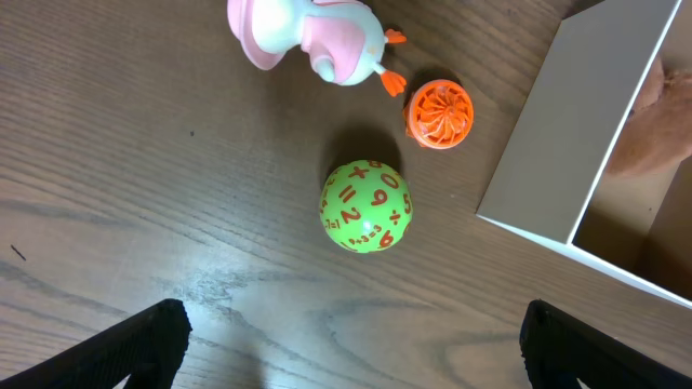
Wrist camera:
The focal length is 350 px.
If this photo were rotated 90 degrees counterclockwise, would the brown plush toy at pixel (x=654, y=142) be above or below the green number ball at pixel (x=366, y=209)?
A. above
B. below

A

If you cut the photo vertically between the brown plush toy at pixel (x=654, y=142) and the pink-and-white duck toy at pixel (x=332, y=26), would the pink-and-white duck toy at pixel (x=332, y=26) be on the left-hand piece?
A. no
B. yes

B

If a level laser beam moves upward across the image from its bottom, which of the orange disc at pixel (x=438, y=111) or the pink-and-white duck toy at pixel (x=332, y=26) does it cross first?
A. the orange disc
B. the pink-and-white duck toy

A

